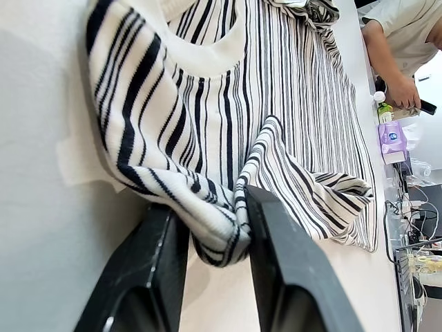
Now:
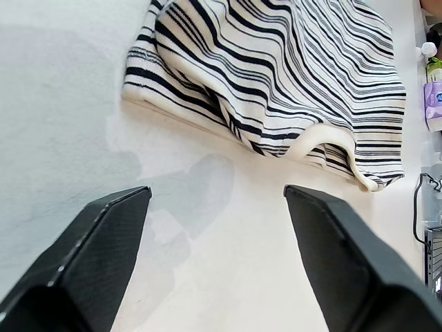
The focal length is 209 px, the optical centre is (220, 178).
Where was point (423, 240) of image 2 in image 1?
[393, 260]
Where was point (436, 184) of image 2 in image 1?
[394, 208]
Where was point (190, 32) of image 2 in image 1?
moved
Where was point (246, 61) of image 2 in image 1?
moved
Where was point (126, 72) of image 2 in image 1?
moved
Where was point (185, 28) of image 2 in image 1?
moved
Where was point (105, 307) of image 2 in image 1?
on the gripper
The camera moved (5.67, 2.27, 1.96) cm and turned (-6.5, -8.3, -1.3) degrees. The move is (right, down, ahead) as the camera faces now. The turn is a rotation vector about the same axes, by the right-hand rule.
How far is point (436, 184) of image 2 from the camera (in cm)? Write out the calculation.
Same point in image 1: (394, 208)
Lens distortion: small
Without the rotation = (394, 208) rotated by (6.5, 8.3, 1.3) degrees = (449, 192)
Shift in x = 449 - 436 = 13 px
Pixels from centre = 449 - 220 = 229 px
Depth = (focal length × move right - pixels from centre × move ahead) / shift = (209 × 5.67 - 229 × 1.96) / 13 = (1185.03 - 448.84) / 13 = 736.19 / 13 = 56.6 cm
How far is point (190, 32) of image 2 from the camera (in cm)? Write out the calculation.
Same point in image 1: it moved, so can't triangulate
Depth by eye ≈ 10.8 cm
